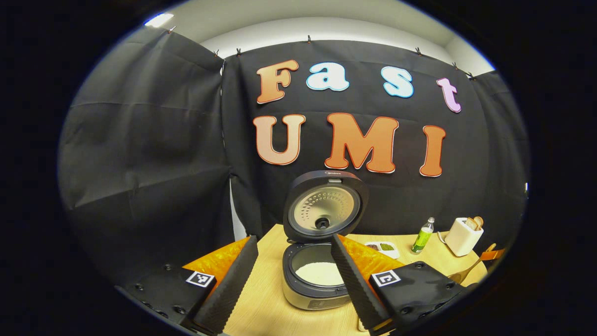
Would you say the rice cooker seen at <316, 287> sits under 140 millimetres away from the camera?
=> No
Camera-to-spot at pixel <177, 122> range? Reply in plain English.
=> The depth at the spot at pixel <177, 122> is 616 millimetres.
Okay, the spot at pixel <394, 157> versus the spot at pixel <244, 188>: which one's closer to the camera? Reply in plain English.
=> Looking at the spot at pixel <394, 157> and the spot at pixel <244, 188>, what sits nearer the lens is the spot at pixel <394, 157>.
